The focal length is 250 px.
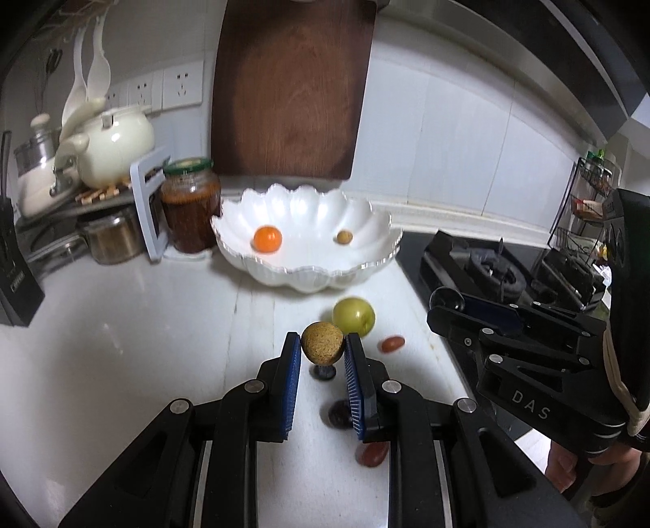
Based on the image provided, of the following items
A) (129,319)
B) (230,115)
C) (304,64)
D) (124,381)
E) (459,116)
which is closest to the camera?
(124,381)

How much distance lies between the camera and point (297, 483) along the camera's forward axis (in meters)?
0.149

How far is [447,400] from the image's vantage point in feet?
0.716

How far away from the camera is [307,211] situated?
18.75 inches

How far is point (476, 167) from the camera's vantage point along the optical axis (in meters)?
0.492

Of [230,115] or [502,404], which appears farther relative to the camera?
[230,115]

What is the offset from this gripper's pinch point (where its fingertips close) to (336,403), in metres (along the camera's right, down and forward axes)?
(0.013, 0.076, 0.066)

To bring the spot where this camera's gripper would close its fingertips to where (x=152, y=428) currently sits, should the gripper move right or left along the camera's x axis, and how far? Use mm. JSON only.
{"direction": "left", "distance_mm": 47}

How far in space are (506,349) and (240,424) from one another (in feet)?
0.390

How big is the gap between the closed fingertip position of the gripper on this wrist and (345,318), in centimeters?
12.8

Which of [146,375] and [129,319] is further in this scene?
[129,319]

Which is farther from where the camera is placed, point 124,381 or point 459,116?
point 459,116

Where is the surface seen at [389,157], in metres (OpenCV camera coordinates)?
(0.141, -0.248, 0.468)

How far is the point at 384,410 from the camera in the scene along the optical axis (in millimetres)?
68

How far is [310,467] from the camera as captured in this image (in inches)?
6.38

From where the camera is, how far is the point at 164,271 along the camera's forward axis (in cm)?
33.4

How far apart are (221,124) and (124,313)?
0.346 meters

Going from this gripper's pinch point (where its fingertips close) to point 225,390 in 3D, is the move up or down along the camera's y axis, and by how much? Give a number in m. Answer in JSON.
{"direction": "down", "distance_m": 0.076}

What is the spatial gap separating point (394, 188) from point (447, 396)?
1.435 ft

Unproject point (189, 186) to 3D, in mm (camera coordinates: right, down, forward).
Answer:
(-193, -131, 310)

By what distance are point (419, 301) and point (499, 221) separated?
1.609 ft

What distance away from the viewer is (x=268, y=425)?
2.42 inches

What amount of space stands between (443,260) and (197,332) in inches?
14.61

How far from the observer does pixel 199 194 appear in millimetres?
321

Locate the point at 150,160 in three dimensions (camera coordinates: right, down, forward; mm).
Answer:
(-255, -172, 276)

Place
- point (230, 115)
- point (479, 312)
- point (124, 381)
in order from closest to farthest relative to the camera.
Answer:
point (479, 312), point (124, 381), point (230, 115)

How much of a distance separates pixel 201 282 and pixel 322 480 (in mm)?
291
